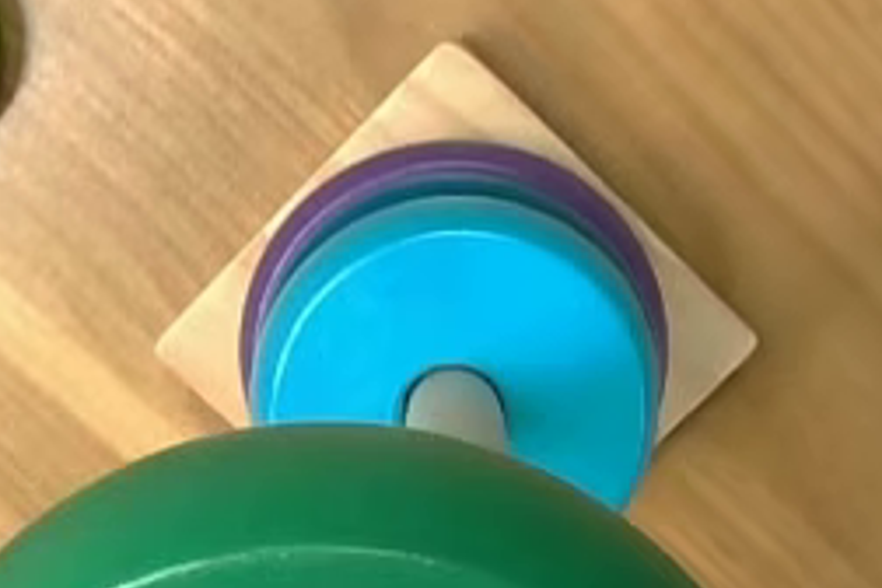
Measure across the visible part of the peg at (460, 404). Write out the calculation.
Physical size: about 1.5 cm
Endpoints: (410, 390), (505, 417)
Size in the image = sqrt((505 - 410)^2 + (417 - 390)^2) = 99 px
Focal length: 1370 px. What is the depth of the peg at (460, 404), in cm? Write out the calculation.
Distance from the camera = focal length * physical size / size in the image = 1370 * 1.5 / 99 = 20.8 cm
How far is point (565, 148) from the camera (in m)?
0.253
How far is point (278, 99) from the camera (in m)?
0.275
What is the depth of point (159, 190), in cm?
28.1
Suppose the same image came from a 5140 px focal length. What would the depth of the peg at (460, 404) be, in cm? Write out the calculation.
Distance from the camera = focal length * physical size / size in the image = 5140 * 1.5 / 99 = 77.9 cm
